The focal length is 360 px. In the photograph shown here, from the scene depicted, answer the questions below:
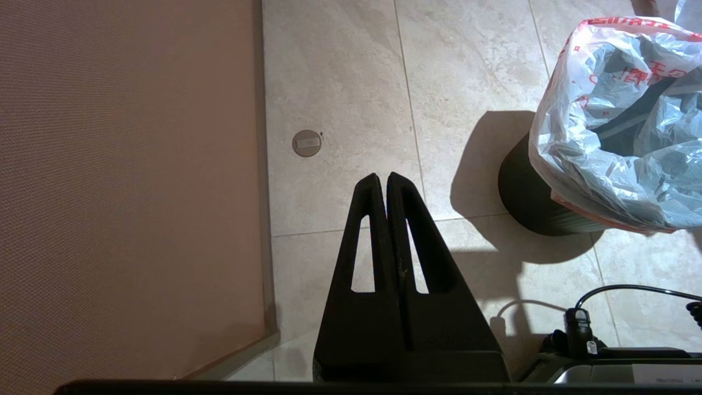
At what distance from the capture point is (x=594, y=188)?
0.40m

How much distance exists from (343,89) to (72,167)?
58.4 centimetres

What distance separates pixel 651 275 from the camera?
0.66 meters

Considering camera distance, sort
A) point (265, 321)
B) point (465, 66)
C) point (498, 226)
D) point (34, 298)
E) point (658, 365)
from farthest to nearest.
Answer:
point (465, 66), point (498, 226), point (265, 321), point (658, 365), point (34, 298)

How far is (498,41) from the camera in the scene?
0.79 metres

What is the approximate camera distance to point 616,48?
451 mm

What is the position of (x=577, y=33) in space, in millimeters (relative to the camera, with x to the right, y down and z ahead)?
(309, -225, 464)

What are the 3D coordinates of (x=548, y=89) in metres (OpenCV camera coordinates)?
(0.258, -0.144, 0.446)

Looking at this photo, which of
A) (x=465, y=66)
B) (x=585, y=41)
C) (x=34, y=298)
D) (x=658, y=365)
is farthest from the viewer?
(x=465, y=66)

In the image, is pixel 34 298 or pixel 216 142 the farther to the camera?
pixel 216 142

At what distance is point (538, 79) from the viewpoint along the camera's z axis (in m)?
0.76

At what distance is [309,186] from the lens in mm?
702

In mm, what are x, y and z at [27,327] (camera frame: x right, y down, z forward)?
(-183, 72, 204)

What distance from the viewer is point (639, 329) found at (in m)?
0.63

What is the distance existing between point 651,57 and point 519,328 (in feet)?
1.52

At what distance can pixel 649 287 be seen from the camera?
644 millimetres

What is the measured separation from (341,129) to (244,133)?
0.22m

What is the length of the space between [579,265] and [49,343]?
0.77 metres

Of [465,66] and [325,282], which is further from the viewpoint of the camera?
[465,66]

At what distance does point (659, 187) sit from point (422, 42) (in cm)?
53.8

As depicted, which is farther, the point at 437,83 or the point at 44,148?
the point at 437,83

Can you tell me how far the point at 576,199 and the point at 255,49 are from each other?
63.6 centimetres

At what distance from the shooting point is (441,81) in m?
0.77
